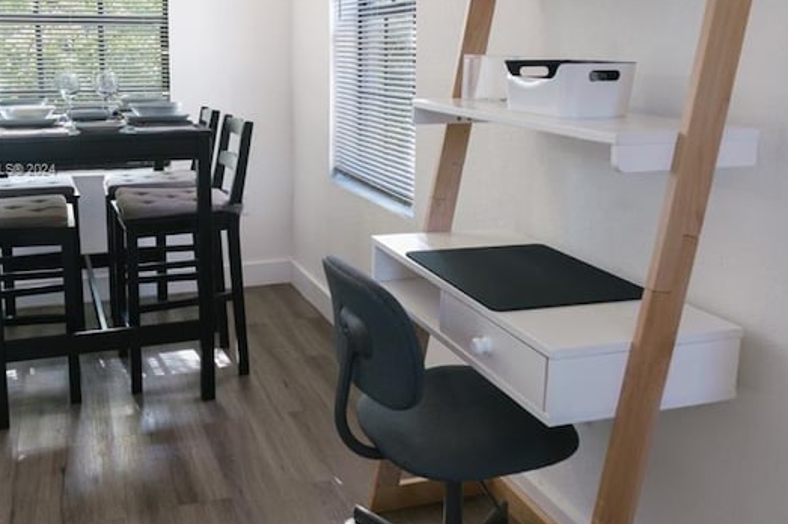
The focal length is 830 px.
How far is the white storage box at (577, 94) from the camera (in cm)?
170.0
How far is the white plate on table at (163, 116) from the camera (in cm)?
327.3
